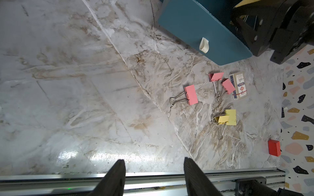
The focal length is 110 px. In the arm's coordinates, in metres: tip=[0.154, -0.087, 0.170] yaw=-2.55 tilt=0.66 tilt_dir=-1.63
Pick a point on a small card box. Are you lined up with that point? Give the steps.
Small card box: pixel (237, 85)
Where the gripper would land if lowered straight down: (123, 129)
Offset right in the picture ≈ 0.385 m
Offset up in the picture ≈ 0.120 m
Picture right, in the arm's axes = (cos(yaw), sin(yaw)) = (cos(-2.55), sin(-2.55)) = (-0.830, -0.558)
Picture up, in the arm's axes = (-sin(yaw), cos(yaw)) = (0.558, -0.830)
Move = offset right × picture right + offset up × picture up = 0.385 × (-0.830, -0.558) + 0.120 × (0.558, -0.830) = (-0.253, -0.314) m
Goal = tip + move = (0.154, -0.087) + (-0.253, -0.314) = (-0.099, -0.401) m
Distance to move = √((-0.253)² + (-0.314)²) = 0.403 m
Lined up (within 0.02 m)? 0.403 ≥ 0.02, so no
